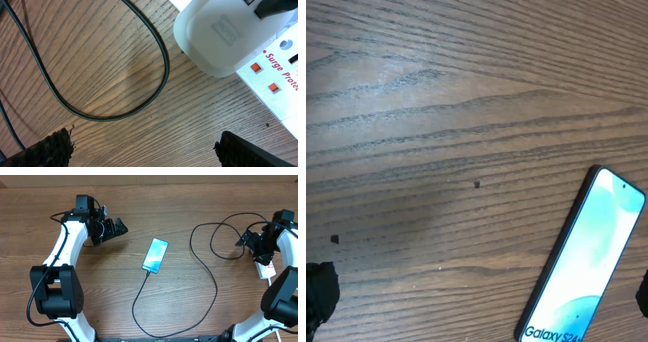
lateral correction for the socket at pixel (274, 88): Right.
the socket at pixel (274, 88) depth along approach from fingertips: 3.3 cm.
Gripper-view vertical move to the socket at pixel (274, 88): Up.
